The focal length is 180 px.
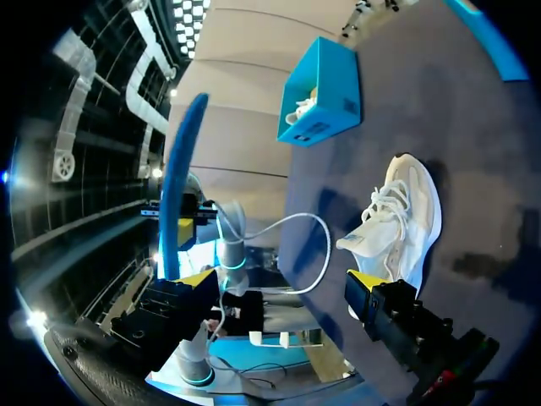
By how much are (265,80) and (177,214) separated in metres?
2.142

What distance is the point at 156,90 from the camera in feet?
12.589

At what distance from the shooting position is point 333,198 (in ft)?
1.758

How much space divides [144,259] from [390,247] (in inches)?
296.43

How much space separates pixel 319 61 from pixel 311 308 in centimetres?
80.4

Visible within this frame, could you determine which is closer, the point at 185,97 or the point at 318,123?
the point at 318,123

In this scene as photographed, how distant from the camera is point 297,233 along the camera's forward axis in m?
0.786

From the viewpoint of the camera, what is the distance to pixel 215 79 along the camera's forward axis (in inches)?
59.10

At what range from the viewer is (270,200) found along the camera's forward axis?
6.859ft

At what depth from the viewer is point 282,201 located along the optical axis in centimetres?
214.0

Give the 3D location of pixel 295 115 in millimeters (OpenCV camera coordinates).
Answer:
(50, -360, 625)

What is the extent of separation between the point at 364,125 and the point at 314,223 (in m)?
0.384

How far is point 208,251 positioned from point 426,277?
6.179 feet

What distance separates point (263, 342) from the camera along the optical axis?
6.118ft

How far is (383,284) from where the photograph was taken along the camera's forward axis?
0.071m

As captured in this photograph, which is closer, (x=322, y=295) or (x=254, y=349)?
(x=322, y=295)

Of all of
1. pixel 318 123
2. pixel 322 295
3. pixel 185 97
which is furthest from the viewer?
pixel 185 97

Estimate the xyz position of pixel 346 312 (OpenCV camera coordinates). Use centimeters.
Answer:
(17.2, 28.1, 39.9)

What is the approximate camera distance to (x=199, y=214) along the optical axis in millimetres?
274

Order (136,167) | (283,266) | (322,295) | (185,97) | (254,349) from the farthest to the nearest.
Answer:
(136,167) → (254,349) → (185,97) → (283,266) → (322,295)

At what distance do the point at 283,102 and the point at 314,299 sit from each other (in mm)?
817

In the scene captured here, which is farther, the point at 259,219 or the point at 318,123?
the point at 259,219

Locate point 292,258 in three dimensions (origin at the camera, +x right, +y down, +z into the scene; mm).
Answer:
(49, 235, 812)
